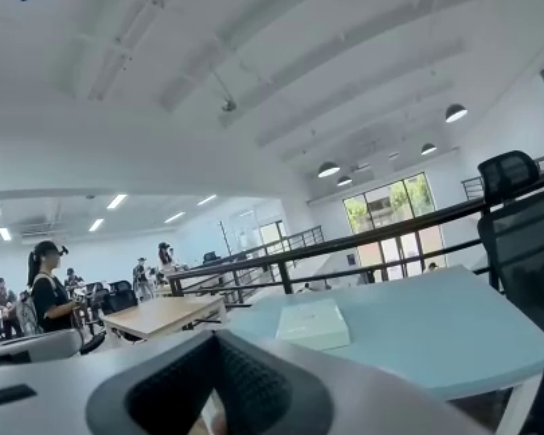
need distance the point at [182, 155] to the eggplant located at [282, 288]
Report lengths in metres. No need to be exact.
Eggplant not found
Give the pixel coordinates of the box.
[314, 324]
